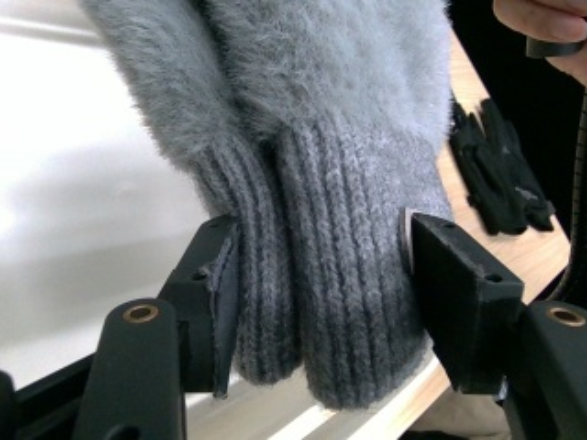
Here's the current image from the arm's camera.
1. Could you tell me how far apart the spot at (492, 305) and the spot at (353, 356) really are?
3.2 centimetres
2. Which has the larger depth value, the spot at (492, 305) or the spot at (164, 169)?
the spot at (164, 169)
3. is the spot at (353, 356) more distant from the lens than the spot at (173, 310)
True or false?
true
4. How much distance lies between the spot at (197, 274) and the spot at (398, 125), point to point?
6.0 centimetres
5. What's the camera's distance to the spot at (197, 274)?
7.4 centimetres
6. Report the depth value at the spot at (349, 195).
8.9 centimetres
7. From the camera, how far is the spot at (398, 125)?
9.8 centimetres
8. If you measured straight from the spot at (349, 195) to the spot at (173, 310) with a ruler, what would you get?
4.5 centimetres
